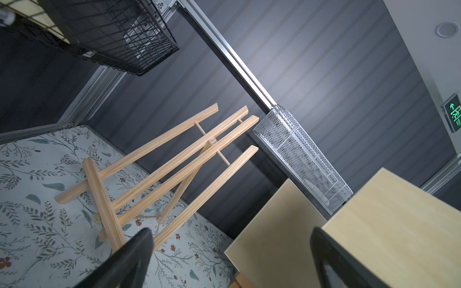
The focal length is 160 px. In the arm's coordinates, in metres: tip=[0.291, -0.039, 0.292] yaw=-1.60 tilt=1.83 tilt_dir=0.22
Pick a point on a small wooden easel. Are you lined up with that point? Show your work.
Small wooden easel: pixel (160, 174)
Spot straight below the gripper: below the picture
Error right in the picture ≈ -0.078 m
Error up in the picture ≈ 0.210 m
Picture right, in the arm's axes = (cos(yaw), sin(yaw)) = (cos(-1.60), sin(-1.60)) = (-0.029, -1.000)
Picture up, in the arm's axes = (-sin(yaw), cos(yaw)) = (1.000, -0.029)
Move = error right * picture right + error up * picture up = -0.078 * (-0.029, -1.000) + 0.210 * (1.000, -0.029) = (0.212, 0.072) m
New position = tip + move = (0.291, -0.039) + (0.212, 0.072) = (0.503, 0.033) m
Distance to move = sqrt(0.212^2 + 0.072^2) = 0.224 m
Lined up (within 0.02 m)? 0.224 >= 0.02, so no
